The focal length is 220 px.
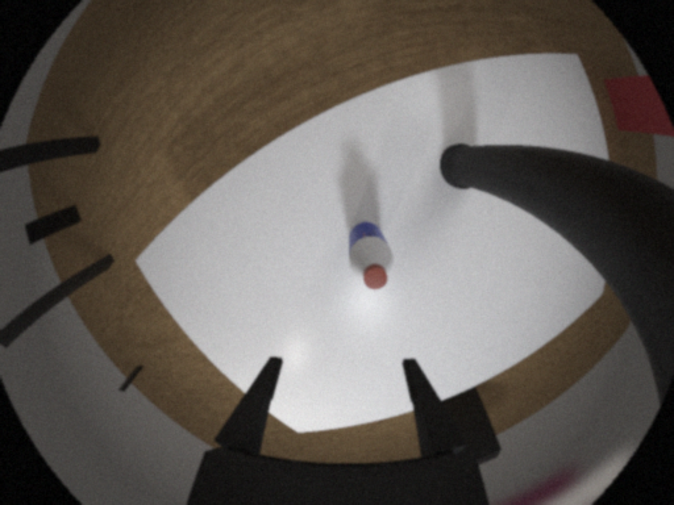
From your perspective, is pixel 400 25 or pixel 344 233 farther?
pixel 400 25

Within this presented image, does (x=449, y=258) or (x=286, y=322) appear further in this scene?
(x=286, y=322)

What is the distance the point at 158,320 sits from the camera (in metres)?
1.417

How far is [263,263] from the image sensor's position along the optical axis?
0.465 m

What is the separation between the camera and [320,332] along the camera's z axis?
526mm

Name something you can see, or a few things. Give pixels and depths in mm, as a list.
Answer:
- bottle (369, 254): 290 mm

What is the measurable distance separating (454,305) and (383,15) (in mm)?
1330

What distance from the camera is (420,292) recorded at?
47.3 centimetres

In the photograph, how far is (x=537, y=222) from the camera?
0.393 metres

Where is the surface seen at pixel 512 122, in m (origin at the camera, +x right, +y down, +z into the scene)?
(0.381, -0.281, 0.318)

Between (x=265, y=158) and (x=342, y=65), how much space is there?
0.807 m

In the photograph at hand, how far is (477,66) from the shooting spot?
28.1cm

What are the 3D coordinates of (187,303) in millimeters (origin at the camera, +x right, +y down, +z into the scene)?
(-425, 144, 525)

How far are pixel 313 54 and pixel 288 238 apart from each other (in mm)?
959

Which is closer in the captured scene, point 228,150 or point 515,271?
point 515,271

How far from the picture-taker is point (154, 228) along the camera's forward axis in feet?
3.647

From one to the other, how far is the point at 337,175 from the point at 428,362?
559mm

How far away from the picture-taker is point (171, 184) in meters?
1.008
